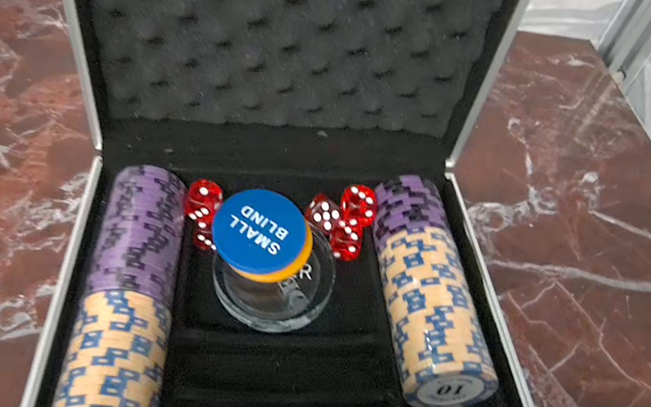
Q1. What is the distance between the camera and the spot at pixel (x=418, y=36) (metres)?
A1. 0.250 m

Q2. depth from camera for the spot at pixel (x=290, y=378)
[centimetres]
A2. 23.6 cm

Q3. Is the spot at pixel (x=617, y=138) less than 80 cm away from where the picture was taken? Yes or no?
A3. yes

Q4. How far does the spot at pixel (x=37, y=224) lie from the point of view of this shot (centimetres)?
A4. 26.8 cm

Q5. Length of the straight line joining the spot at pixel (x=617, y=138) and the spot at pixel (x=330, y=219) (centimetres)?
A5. 26.5 cm

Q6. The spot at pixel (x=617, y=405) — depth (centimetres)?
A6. 27.0 cm

